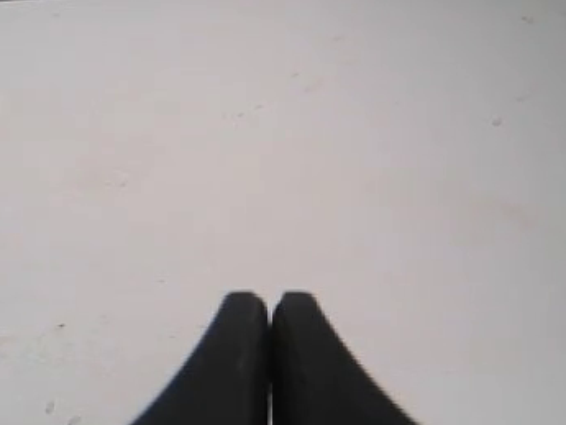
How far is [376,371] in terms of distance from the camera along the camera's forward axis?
1.138 feet

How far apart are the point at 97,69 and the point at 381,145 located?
22.5 centimetres

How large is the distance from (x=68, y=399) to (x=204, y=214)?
0.439 feet

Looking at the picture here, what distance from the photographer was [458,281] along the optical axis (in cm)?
39.0

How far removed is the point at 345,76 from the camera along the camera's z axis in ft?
1.83

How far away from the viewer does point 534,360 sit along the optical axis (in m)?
0.35

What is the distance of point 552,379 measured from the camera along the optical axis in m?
0.34

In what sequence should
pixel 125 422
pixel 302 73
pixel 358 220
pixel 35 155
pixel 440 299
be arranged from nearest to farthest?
pixel 125 422
pixel 440 299
pixel 358 220
pixel 35 155
pixel 302 73

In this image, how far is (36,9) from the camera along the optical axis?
67.9cm

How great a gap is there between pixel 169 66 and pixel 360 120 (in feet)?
0.52

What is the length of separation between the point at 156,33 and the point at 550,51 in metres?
0.29

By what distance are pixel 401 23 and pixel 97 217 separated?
0.998 ft

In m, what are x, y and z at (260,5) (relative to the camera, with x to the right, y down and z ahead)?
(-0.019, -0.172, 0.664)

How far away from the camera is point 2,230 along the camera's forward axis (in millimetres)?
433

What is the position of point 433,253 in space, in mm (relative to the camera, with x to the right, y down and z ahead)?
(75, 20, 407)

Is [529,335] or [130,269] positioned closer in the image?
[529,335]

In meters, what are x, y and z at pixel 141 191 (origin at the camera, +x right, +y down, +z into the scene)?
(-0.080, -0.012, 0.458)

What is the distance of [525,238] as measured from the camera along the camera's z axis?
0.41m

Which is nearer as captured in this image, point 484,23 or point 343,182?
point 343,182

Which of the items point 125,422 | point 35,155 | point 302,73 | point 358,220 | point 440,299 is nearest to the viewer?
point 125,422

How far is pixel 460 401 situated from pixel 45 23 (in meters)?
0.47

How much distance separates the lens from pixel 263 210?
439 millimetres

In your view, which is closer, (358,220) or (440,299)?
(440,299)
